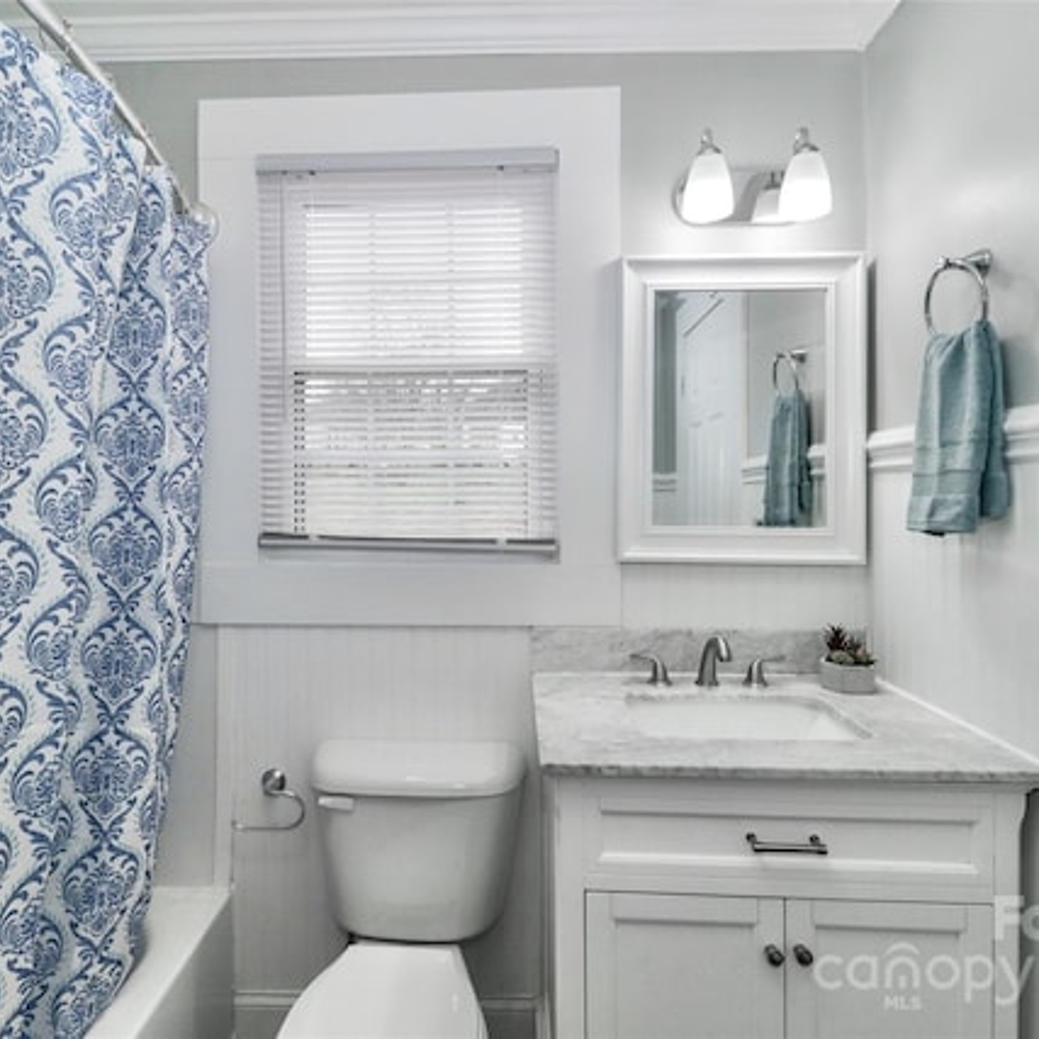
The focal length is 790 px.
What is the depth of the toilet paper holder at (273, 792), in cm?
186.0
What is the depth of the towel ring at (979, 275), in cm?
134.6
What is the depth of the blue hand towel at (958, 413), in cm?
131.2
